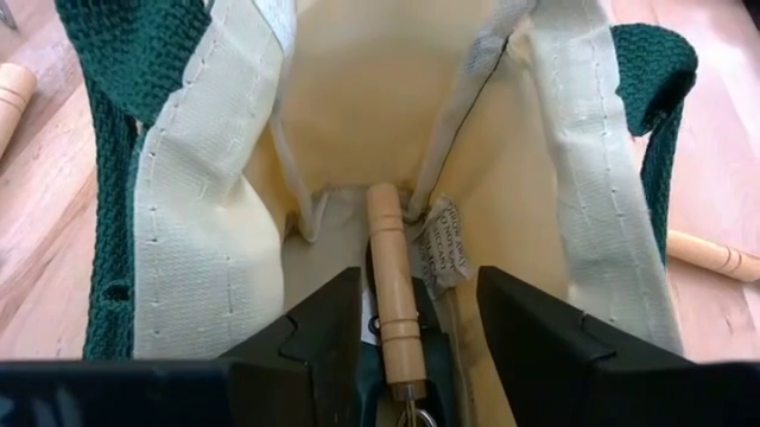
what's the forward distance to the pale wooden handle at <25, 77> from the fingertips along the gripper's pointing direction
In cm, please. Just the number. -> 13.0
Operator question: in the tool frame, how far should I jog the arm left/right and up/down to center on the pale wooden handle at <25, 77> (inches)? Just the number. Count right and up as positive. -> [-8.2, 2.1]
